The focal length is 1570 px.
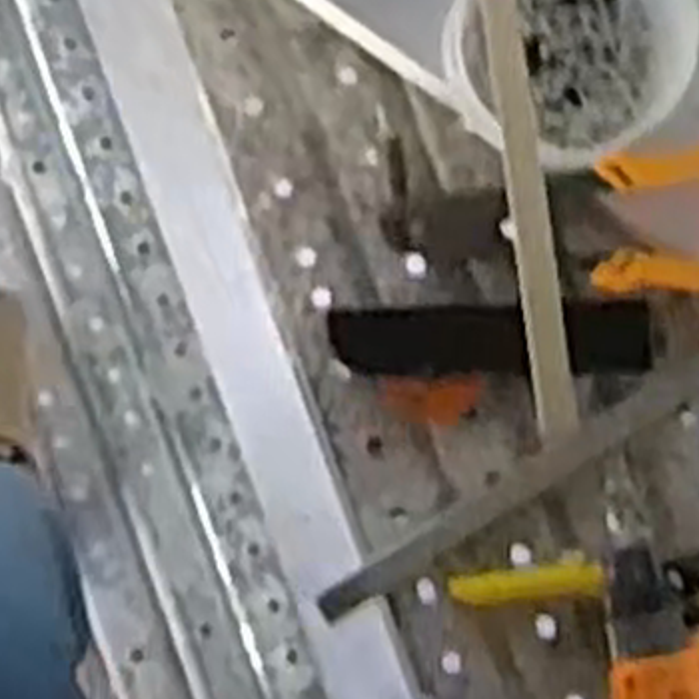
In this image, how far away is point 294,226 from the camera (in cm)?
106.4

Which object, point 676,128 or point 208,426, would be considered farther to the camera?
point 208,426

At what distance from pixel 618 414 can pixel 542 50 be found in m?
0.247

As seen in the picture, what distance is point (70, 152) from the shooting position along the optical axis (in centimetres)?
146.5

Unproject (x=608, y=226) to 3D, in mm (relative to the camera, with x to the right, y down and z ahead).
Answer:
(171, -82, 1061)

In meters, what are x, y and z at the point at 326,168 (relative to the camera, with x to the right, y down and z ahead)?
(-0.016, -0.123, 1.068)

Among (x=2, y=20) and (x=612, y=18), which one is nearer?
(x=612, y=18)

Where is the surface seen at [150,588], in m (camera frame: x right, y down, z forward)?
(-0.185, 0.223, 1.465)

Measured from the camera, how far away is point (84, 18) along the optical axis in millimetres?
1476

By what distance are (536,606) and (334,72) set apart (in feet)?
1.262

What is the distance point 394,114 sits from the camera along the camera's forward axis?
1.070m

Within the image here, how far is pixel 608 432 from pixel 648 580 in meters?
0.103

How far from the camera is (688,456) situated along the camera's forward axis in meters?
1.068

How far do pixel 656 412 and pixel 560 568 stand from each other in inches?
4.88

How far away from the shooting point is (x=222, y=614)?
1.467 meters

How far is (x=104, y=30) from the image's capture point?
147.8 centimetres

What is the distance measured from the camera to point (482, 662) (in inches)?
42.09

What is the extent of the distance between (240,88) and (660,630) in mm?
448

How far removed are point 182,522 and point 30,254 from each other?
28.8 centimetres

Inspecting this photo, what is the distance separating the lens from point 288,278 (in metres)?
1.062

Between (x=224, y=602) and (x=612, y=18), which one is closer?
(x=612, y=18)
